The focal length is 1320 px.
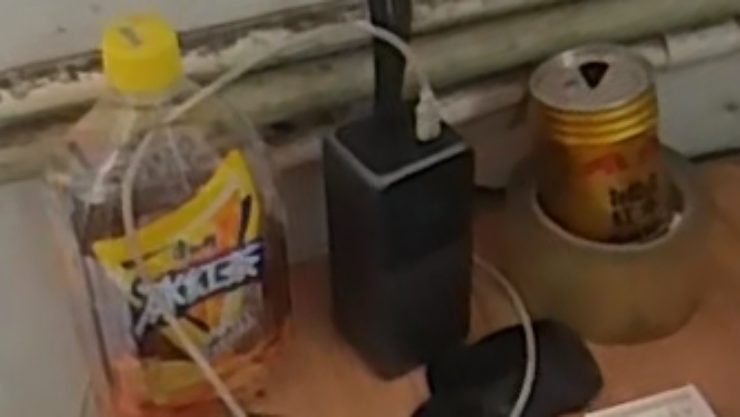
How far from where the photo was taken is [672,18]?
2.272 ft

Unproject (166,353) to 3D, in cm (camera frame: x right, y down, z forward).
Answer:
(-9.1, 6.5, 58.4)

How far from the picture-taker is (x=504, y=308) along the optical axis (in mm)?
705

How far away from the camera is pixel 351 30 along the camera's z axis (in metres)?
0.634

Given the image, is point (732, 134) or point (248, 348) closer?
point (248, 348)

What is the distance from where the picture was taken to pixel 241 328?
0.600 meters

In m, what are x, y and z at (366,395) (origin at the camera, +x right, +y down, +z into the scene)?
(-0.002, 0.091, 0.641)

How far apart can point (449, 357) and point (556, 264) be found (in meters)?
0.072

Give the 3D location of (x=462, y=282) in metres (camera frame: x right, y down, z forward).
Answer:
(0.045, 0.036, 0.638)

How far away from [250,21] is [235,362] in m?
0.160

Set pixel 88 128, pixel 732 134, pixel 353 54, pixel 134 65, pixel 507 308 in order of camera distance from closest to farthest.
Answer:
pixel 134 65, pixel 88 128, pixel 353 54, pixel 507 308, pixel 732 134

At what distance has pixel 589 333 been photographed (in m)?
0.673

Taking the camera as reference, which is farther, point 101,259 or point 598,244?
point 598,244

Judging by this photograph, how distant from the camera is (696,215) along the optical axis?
26.07 inches

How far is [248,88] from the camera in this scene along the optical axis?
619mm

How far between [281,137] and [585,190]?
0.494 ft

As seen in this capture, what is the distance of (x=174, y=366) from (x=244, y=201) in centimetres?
9.0

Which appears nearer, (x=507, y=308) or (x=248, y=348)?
(x=248, y=348)

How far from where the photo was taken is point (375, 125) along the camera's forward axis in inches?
23.27

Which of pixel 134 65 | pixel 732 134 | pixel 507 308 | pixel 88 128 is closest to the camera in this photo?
pixel 134 65

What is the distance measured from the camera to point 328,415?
2.074 ft

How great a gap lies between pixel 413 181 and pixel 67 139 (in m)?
0.154
